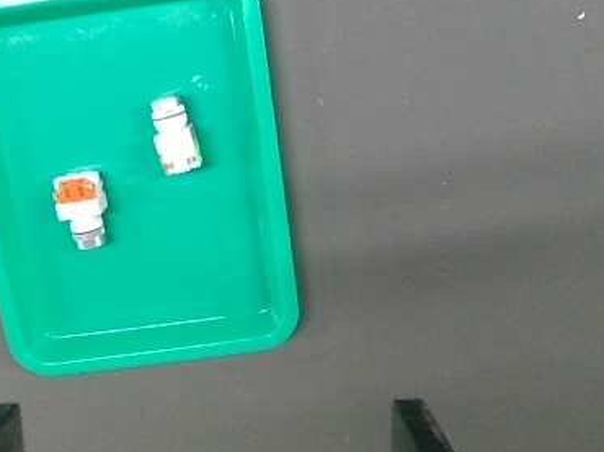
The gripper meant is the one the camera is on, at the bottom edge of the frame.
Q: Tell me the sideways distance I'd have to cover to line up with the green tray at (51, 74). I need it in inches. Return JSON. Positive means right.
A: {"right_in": -6.2}
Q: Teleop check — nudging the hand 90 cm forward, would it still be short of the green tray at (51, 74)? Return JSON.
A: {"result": false}
